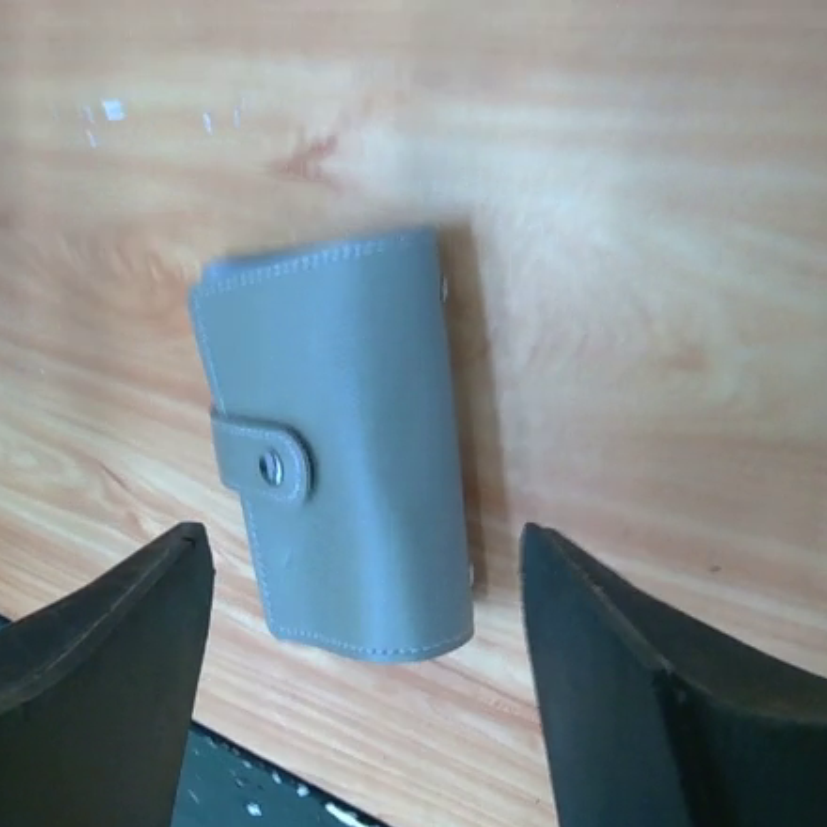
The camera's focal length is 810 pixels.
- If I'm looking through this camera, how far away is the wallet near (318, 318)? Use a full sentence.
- Along the camera's viewing axis, the wallet near (318, 318) is 200 millimetres out.
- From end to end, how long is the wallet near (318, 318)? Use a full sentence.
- The length of the wallet near (318, 318) is about 108 millimetres.
